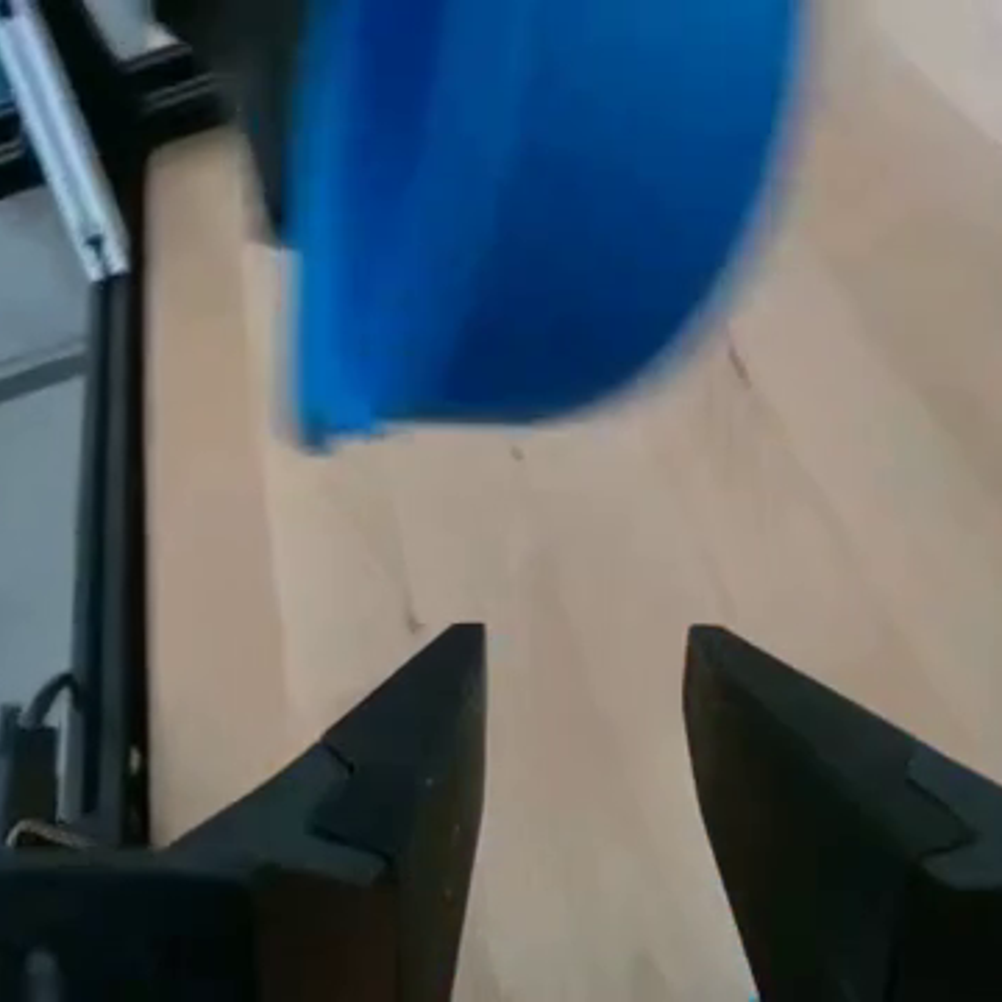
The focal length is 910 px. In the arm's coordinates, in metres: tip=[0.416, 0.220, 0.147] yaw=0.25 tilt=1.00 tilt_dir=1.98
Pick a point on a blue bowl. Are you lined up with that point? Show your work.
Blue bowl: pixel (533, 196)
Where the gripper would land if lowered vertically: (678, 912)
Gap right in the picture ~ 0.004 m
Gap up in the picture ~ 0.017 m
Picture right, in the arm's axes = (cos(yaw), sin(yaw)) = (cos(0.25), sin(0.25)) = (0.969, 0.247)
Picture up, in the arm's axes = (-sin(yaw), cos(yaw)) = (-0.247, 0.969)
Move = gap right * picture right + gap up * picture up = 0.004 * (0.969, 0.247) + 0.017 * (-0.247, 0.969) = (0.000, 0.017) m
Goal = tip + move = (0.416, 0.220) + (0.000, 0.017) = (0.416, 0.237) m
Length of the move = sqrt(0.000**2 + 0.017**2) = 0.017 m
Lined up (within 0.02 m)? 0.017 < 0.02, so yes
